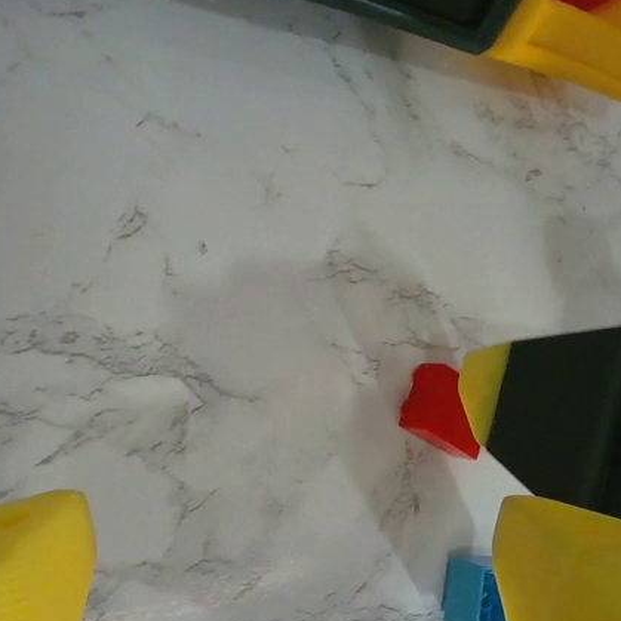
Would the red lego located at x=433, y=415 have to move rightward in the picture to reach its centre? no
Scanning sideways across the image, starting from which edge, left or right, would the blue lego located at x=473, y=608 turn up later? left
